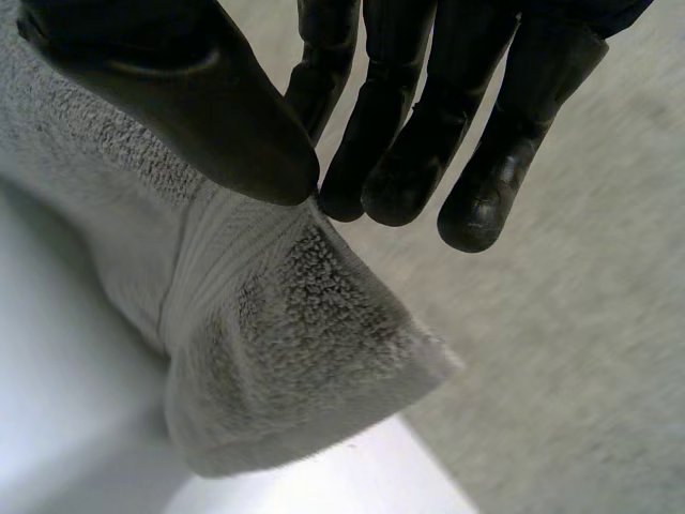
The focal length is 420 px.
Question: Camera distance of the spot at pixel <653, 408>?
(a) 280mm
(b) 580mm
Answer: b

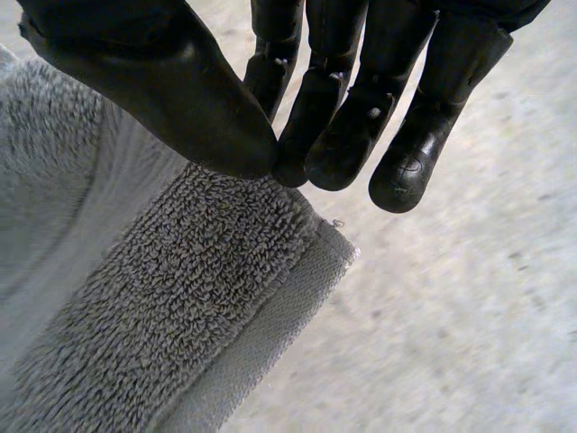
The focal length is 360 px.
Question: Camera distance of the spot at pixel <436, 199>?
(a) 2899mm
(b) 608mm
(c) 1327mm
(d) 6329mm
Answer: b

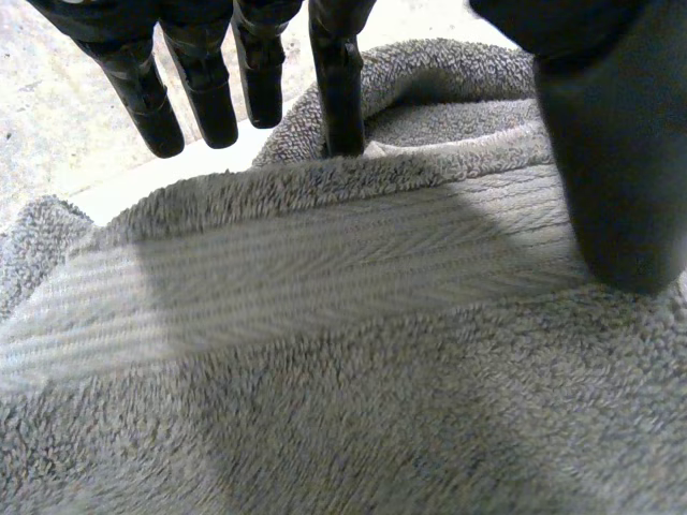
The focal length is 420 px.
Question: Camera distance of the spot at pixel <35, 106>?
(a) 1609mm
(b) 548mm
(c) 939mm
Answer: b

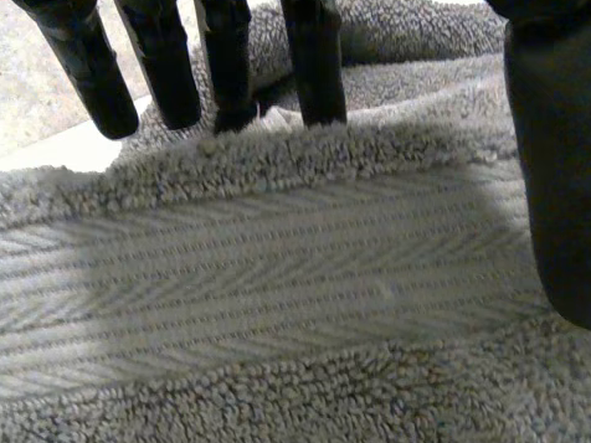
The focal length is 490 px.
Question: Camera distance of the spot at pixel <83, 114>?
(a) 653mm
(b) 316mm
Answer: a

